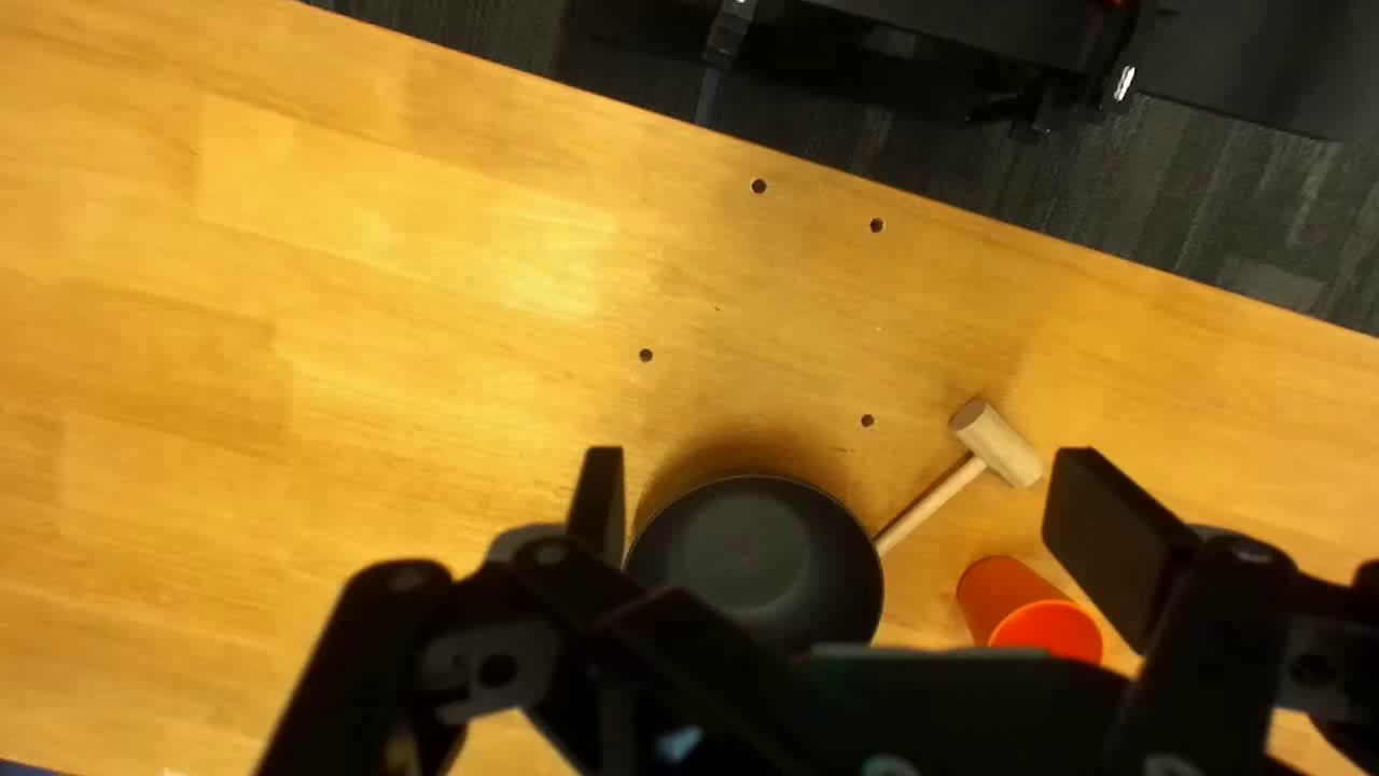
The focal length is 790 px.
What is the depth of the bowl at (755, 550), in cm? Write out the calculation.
Actual size ≈ 15.7 cm
Opposite edges: (667, 506), (880, 610)
Size in pixels = √((880 − 667)² + (610 − 506)²) = 237 px
Distance from the camera = focal length × actual size / size in pixels = 790 × 15.7 / 237 = 52.3 cm
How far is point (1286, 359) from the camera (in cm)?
53.0
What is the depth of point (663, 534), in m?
0.537
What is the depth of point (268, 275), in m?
0.520
